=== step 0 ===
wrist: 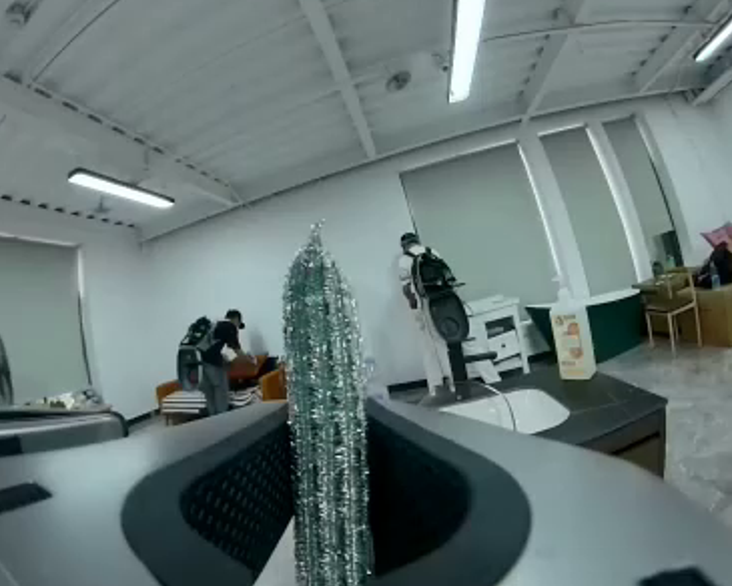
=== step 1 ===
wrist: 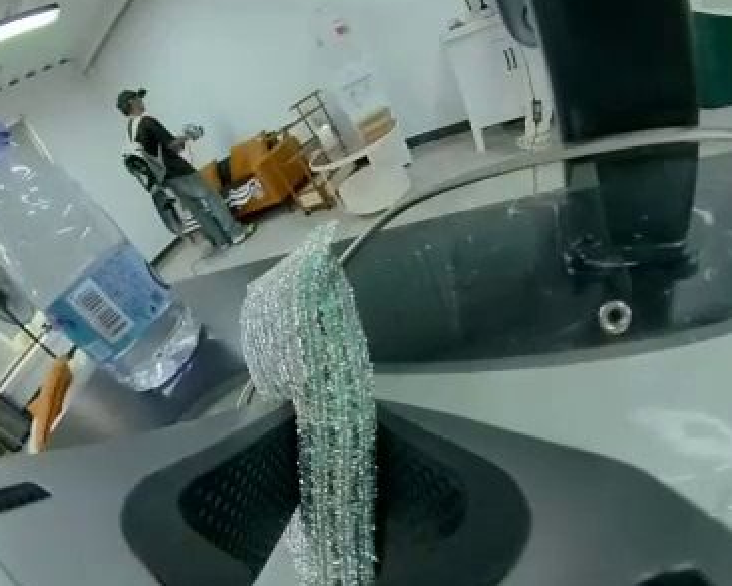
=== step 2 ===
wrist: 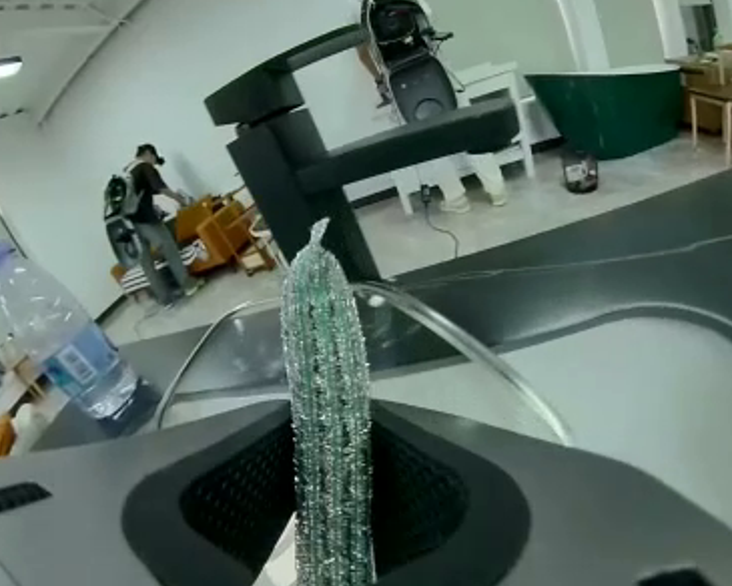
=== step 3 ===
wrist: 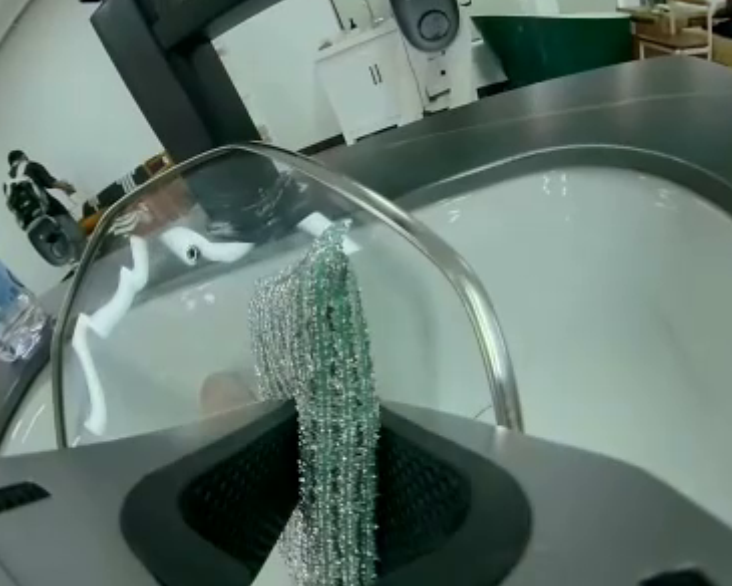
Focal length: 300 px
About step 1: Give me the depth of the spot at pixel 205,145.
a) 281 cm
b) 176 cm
a) 281 cm
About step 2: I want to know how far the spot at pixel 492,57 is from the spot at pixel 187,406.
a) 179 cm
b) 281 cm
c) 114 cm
b) 281 cm
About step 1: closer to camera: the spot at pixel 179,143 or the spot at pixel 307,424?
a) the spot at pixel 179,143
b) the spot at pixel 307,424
b) the spot at pixel 307,424
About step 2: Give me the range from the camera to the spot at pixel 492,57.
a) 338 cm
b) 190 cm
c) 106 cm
b) 190 cm
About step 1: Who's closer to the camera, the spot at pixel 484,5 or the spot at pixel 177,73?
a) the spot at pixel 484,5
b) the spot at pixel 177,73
a) the spot at pixel 484,5
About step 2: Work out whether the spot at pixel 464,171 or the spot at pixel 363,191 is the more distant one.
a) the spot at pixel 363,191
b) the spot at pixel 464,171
a) the spot at pixel 363,191
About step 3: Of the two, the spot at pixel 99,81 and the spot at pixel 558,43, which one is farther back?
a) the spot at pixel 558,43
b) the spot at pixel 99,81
b) the spot at pixel 99,81
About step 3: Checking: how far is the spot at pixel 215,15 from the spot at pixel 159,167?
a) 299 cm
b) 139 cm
a) 299 cm
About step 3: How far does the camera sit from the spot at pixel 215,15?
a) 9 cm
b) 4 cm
a) 9 cm
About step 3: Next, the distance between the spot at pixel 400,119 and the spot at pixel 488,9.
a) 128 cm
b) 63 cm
a) 128 cm
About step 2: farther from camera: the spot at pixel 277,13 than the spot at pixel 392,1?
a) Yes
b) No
a) Yes
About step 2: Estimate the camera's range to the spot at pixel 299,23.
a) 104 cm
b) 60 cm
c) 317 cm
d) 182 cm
d) 182 cm
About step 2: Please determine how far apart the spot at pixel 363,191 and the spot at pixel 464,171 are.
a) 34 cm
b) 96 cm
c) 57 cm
b) 96 cm
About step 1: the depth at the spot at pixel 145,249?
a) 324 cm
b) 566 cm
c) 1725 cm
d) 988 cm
a) 324 cm
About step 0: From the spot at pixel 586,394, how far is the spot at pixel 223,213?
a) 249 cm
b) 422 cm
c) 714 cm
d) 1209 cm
b) 422 cm
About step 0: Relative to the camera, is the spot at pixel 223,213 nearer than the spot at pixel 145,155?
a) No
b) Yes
a) No
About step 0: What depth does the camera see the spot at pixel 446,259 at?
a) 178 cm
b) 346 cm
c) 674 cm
b) 346 cm
